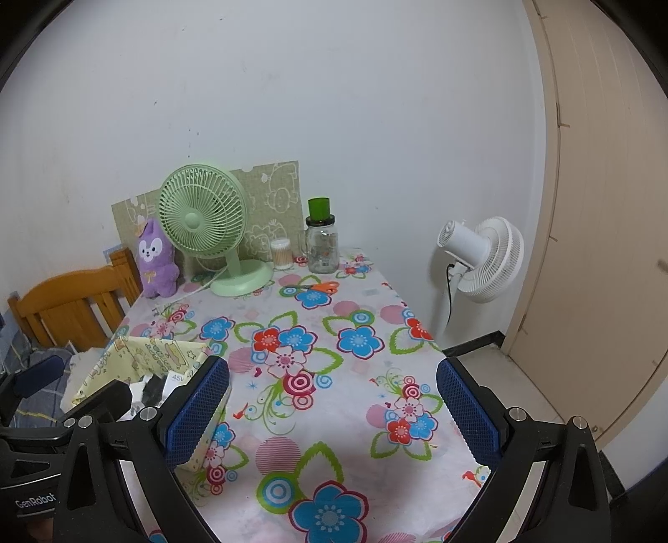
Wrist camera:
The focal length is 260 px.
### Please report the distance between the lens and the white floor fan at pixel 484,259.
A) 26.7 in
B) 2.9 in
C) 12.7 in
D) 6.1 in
A

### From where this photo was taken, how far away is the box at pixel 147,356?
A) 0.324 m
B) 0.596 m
A

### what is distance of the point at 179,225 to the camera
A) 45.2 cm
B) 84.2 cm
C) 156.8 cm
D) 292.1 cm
A

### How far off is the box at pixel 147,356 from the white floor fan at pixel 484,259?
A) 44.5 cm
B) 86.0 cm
B

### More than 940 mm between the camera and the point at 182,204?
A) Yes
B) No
B

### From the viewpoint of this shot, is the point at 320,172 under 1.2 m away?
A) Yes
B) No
A

